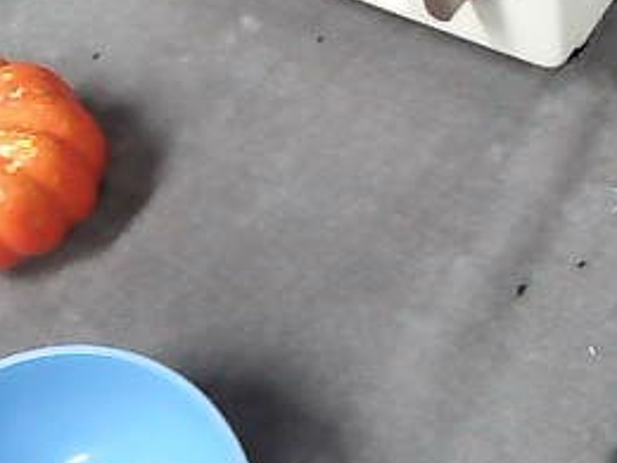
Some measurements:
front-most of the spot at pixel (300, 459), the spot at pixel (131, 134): The spot at pixel (300, 459)
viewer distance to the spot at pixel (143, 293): 39.5 cm
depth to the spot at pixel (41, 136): 37.9 cm
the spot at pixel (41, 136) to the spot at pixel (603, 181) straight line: 19.8 cm
